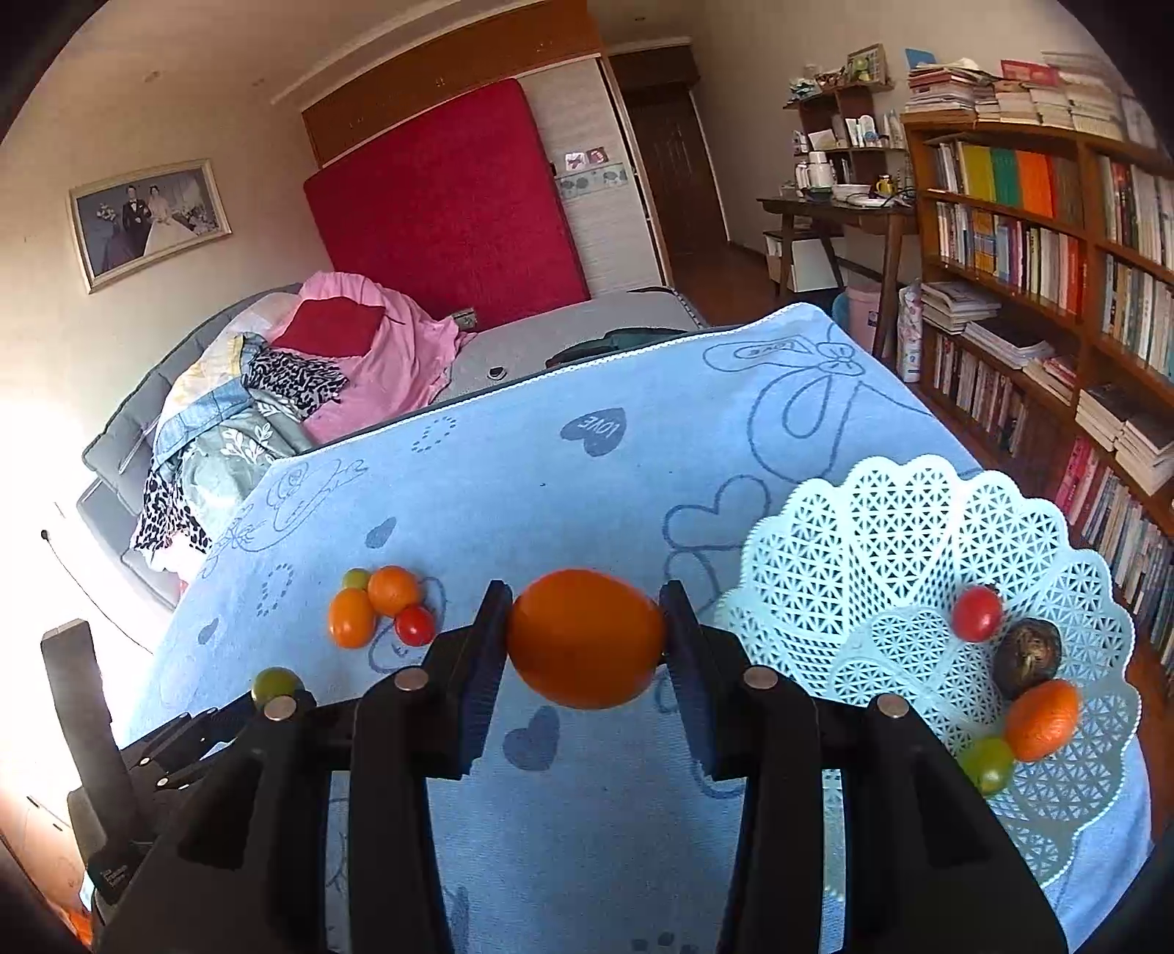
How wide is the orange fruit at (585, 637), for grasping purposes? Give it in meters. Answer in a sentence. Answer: A gripper closing on the orange fruit at (585, 637) needs an opening of about 0.04 meters.
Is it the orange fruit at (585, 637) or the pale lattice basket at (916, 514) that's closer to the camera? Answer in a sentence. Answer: Comparing how far the orange fruit at (585, 637) and the pale lattice basket at (916, 514) are from the camera, the nearer is the orange fruit.
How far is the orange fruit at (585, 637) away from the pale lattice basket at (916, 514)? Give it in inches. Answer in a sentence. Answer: In the real scene, the orange fruit at (585, 637) and the pale lattice basket at (916, 514) are separated by 8 inches, point to point.
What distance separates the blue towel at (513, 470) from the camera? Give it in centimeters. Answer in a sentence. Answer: The blue towel at (513, 470) sits 39 centimeters from the camera.
